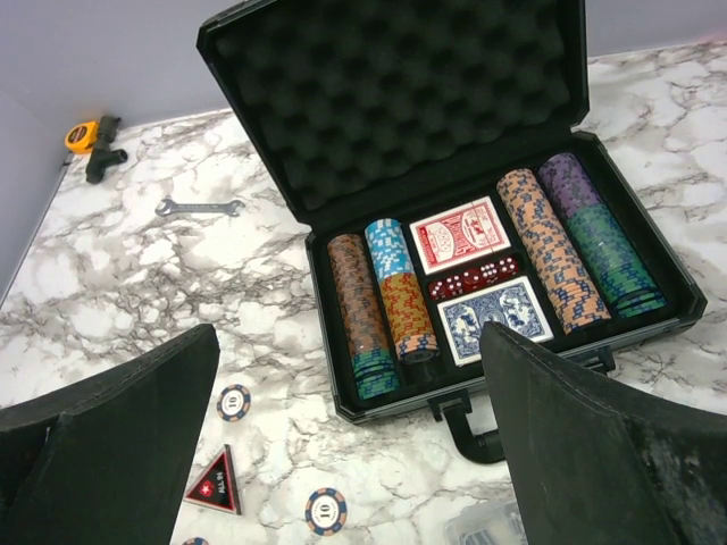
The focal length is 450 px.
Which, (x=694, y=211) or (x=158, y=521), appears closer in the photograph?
(x=158, y=521)

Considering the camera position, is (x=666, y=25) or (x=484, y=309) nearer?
(x=484, y=309)

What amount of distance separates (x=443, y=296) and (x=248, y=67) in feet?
0.920

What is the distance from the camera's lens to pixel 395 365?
42.8 cm

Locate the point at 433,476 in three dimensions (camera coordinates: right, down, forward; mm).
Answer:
(60, 182, 401)

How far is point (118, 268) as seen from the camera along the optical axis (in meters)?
0.633

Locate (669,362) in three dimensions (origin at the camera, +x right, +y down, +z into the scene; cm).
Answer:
(26.4, 7.7, 38.4)

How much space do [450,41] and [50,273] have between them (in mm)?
655

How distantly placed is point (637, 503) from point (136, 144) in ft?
2.783

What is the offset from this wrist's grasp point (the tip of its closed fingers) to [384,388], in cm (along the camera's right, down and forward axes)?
(2.2, 8.3, 25.1)

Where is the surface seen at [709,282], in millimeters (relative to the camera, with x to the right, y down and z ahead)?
(313, 7, 402)

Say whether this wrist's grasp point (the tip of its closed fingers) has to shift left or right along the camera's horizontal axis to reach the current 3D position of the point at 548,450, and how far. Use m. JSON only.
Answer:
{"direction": "right", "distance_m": 0.045}

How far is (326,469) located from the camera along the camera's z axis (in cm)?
43.1

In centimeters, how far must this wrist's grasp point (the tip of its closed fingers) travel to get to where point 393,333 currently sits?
28.4

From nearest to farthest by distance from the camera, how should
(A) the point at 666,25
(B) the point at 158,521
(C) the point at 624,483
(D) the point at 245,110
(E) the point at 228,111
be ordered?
1. (C) the point at 624,483
2. (B) the point at 158,521
3. (D) the point at 245,110
4. (A) the point at 666,25
5. (E) the point at 228,111

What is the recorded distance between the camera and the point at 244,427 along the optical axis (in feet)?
1.554

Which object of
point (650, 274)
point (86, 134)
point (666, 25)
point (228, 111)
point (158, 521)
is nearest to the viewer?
point (158, 521)

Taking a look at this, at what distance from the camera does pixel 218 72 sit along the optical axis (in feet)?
1.261

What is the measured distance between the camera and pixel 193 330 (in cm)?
13.6

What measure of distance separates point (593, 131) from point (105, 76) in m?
0.713

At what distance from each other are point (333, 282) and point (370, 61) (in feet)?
0.717

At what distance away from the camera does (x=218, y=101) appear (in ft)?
2.332

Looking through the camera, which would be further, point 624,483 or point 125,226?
point 125,226

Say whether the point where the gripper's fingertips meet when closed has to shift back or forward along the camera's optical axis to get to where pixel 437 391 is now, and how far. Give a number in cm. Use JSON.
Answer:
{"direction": "forward", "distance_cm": 23.4}

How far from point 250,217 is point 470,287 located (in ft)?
1.041

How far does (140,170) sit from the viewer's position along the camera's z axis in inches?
28.24

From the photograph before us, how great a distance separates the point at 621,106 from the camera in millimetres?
509
